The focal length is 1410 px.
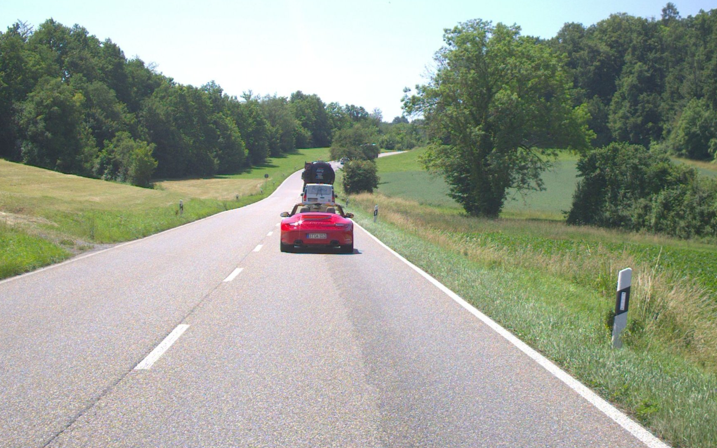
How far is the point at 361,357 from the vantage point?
43.2ft

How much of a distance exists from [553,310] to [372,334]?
3577 mm

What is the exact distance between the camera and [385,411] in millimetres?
9964

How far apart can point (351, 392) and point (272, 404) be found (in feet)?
2.42

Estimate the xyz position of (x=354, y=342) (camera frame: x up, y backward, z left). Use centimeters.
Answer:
(-121, -1449, 4)

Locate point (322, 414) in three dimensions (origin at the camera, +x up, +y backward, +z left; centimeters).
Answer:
(-131, -978, 25)

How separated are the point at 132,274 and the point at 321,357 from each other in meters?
12.8

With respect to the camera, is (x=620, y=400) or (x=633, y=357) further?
(x=633, y=357)

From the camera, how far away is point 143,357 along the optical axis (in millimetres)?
13017

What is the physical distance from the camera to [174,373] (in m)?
11.9

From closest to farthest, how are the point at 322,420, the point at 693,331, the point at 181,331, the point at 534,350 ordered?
the point at 322,420 → the point at 534,350 → the point at 181,331 → the point at 693,331

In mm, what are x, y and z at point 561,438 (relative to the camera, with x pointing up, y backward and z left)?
(-1357, -8991, -1289)

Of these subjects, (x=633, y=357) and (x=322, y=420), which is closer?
(x=322, y=420)

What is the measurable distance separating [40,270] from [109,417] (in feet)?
54.8

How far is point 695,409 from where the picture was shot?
31.8 feet

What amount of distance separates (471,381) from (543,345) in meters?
2.94

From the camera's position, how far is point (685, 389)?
1047cm

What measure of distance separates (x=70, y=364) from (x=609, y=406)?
4.85 metres

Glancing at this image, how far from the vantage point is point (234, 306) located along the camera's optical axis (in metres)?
18.7

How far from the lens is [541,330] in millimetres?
15231

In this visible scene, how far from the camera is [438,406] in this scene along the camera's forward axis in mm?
10148

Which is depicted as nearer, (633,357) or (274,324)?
(633,357)

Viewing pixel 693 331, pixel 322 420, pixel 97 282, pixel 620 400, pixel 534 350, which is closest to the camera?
pixel 322 420
